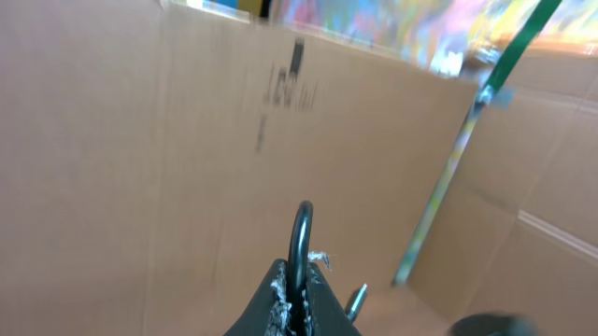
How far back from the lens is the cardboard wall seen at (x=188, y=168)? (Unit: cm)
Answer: 56.8
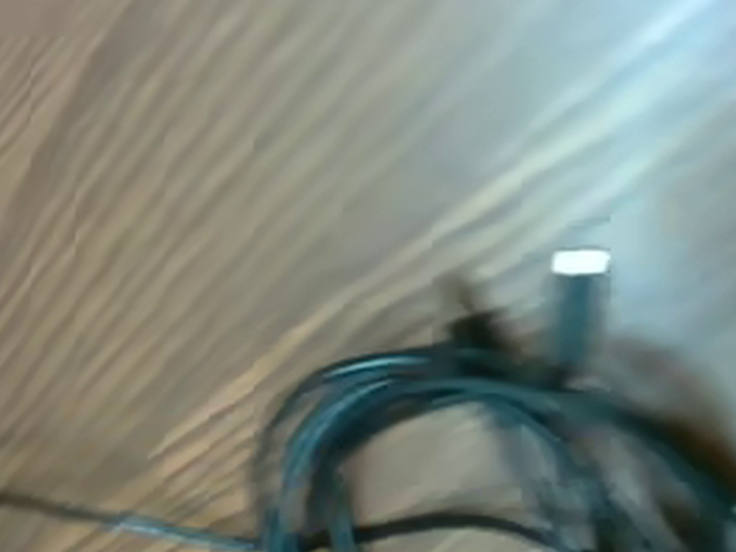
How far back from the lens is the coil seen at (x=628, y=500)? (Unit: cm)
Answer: 27.5
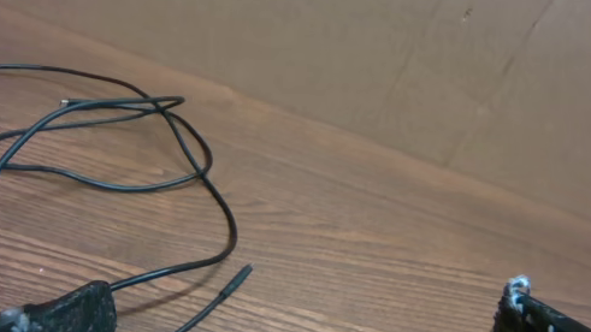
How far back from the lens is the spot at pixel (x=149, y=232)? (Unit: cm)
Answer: 32.1
